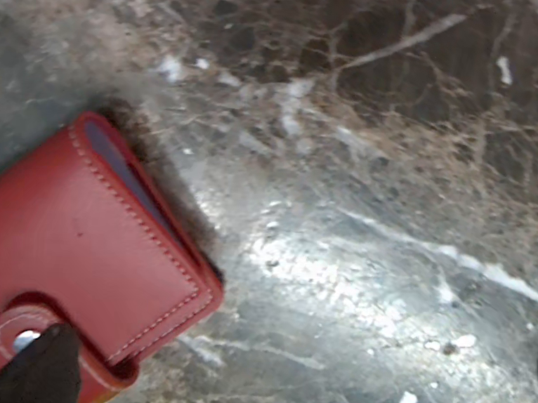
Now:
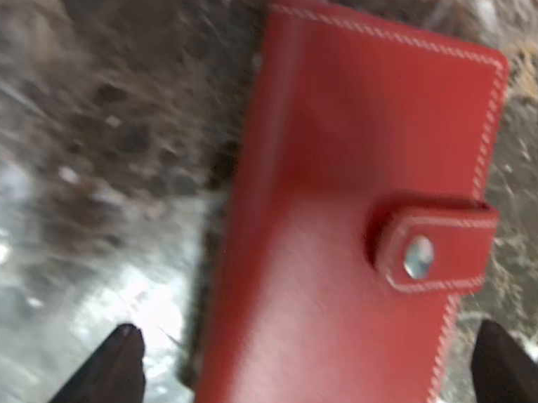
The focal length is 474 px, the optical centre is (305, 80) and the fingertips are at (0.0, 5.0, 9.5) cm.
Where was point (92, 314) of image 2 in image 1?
[223, 164]
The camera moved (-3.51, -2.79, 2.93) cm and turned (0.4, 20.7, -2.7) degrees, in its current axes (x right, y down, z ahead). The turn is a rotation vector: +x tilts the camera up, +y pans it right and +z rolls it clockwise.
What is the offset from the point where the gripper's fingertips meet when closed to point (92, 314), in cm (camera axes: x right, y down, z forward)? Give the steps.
Same point in image 1: (223, 164)
Lens distortion: small
Without the rotation = (223, 164) rotated by (-0.4, -20.7, 2.7) degrees = (21, 171)
Shift in y = 171 − 314 = -143 px
Pixels from centre = 171 − 80 = 91 px
Depth = (focal length × move down − pixels from centre × move ahead) ÷ shift = (474 × (-2.79) − 91 × 2.93) ÷ (-143) = (-1322.46 − 266.63) ÷ (-143) = -1589.09 ÷ (-143) = 11.1 cm
Right of the camera ≈ -5.0 cm
Down from the camera ≈ 5.1 cm
Offset = (right, down, depth) − fingertips = (-5.0, 5.1, 11.1) − (0.0, 5.0, 9.5) = (-5.0, 0.1, 1.6) cm
Would closing now pinch that exact spot? no
